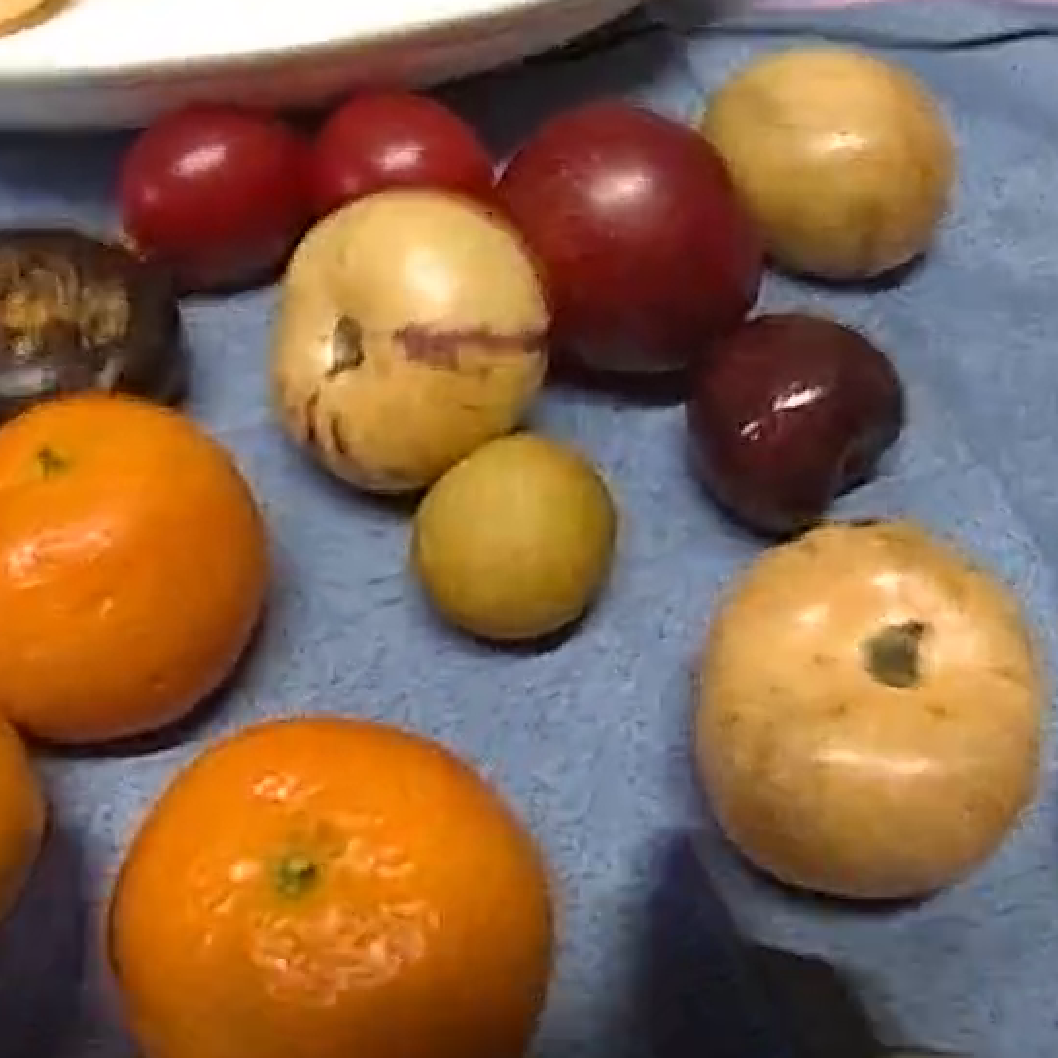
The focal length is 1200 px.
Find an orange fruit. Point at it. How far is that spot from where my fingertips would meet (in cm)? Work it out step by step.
Where the fingertips would meet: pixel (365, 854), depth ≈ 13.1 cm
Orange fruit: pixel (329, 911), depth ≈ 10.3 cm
Ahead = object depth - fingertip depth = 10.3 - 13.1 = -2.8 cm
Right of the fingertips ≈ -0.3 cm
Down from the fingertips ≈ -0.2 cm
Total distance = √(ahead² + right² + down²) = √((-2.8)² + (-0.3)² + (-0.2)²) = 2.8 cm
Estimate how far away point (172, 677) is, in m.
0.140
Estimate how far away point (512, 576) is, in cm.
14.6
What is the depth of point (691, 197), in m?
0.162
